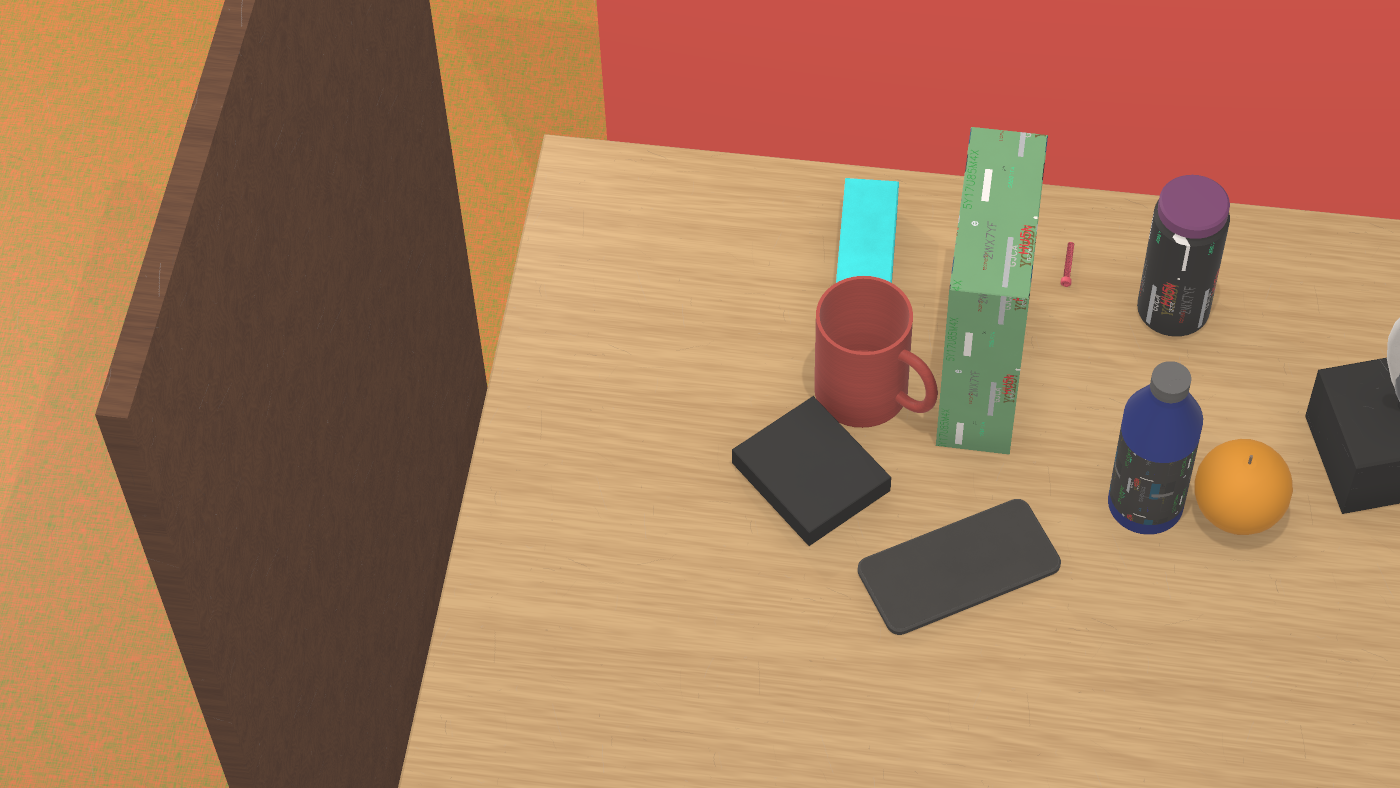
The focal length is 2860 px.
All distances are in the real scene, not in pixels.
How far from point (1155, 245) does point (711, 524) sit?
1.404 ft

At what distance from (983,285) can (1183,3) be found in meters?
0.670

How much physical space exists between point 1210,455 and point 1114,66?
0.652 metres

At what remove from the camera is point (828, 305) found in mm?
2332

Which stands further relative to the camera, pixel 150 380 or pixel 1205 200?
pixel 1205 200

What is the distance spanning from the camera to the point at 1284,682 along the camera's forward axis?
2230 millimetres

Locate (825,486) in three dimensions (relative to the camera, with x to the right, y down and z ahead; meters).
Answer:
(0.102, 0.075, 2.313)

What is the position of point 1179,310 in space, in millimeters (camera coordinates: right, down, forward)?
(399, -69, 2376)

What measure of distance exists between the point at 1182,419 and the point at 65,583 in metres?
1.460

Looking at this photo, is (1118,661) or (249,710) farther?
(1118,661)

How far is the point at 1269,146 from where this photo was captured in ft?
9.459

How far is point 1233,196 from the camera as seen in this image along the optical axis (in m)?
2.957

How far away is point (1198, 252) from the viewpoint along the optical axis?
2309 millimetres

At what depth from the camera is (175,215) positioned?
1.789 metres

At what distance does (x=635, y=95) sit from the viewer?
9.716 feet

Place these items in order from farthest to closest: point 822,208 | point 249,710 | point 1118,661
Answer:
point 822,208 → point 1118,661 → point 249,710

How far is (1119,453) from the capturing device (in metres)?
2.253
